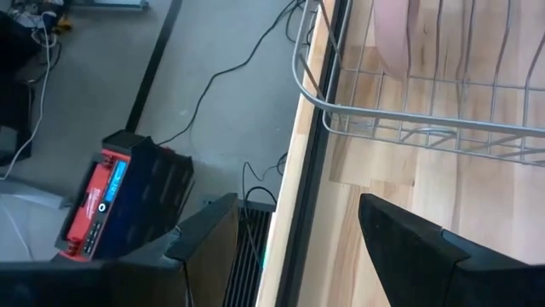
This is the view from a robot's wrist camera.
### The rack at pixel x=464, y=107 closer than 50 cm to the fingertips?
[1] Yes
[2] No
1

